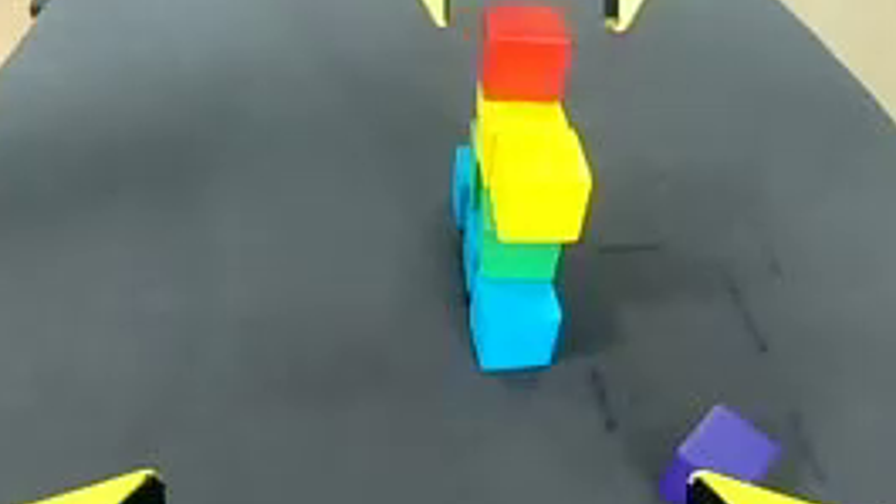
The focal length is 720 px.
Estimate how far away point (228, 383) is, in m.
0.279
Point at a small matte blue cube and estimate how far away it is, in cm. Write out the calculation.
Pixel: (515, 316)
Opposite edges: (471, 324), (559, 324)
Size in the image = 559 - 471 = 88 px
True size ≈ 3.5 cm
Distance = focal length × true size / size in the image = 720 × 3.5 / 88 = 28.6 cm
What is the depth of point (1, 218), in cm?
34.3
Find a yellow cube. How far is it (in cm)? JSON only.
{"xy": [539, 180], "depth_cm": 24.5}
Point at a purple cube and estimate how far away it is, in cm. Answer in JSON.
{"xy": [725, 444], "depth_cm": 23.2}
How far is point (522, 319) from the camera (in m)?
0.277
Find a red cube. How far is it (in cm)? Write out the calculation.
Pixel: (522, 35)
Opposite edges: (481, 52), (569, 52)
Size in the image = 569 - 481 = 88 px
True size ≈ 3.3 cm
Distance = focal length × true size / size in the image = 720 × 3.3 / 88 = 27.0 cm
